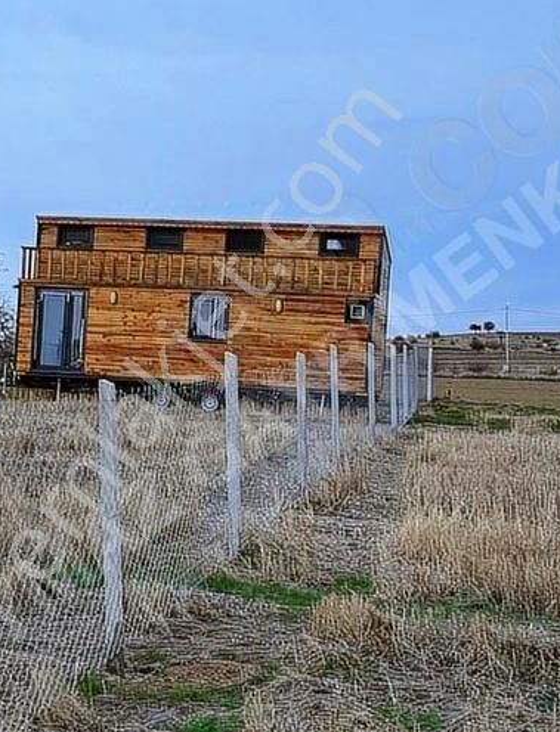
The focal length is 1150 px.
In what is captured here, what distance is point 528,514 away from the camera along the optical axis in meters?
9.01

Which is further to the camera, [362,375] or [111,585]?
[362,375]

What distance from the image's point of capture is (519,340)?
163 ft

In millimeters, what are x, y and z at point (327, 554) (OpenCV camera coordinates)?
(313, 1278, 7808)

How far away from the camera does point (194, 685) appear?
16.5 feet

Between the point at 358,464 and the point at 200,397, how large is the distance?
11786mm

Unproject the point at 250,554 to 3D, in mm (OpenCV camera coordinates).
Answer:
(-206, 1280, 7795)

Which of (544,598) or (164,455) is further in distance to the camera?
(164,455)

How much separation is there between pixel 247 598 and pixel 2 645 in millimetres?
1803

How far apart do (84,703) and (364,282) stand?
18.8m

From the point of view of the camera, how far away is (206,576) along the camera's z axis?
7.23 meters

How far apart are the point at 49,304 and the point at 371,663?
64.5ft

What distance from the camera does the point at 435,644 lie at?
5.58 metres

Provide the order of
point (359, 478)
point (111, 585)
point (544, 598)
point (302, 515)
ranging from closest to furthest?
1. point (111, 585)
2. point (544, 598)
3. point (302, 515)
4. point (359, 478)

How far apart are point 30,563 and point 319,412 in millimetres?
10321

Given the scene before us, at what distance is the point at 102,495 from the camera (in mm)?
5493

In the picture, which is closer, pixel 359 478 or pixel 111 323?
pixel 359 478

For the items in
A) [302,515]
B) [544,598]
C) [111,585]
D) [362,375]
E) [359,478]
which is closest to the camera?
[111,585]

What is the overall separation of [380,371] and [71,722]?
59.0ft

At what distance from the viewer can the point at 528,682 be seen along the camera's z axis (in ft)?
17.0

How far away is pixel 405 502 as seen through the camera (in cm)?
1031

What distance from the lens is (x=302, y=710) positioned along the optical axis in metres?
4.59

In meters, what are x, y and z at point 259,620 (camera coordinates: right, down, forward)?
(-0.12, 1.39, 6.27)
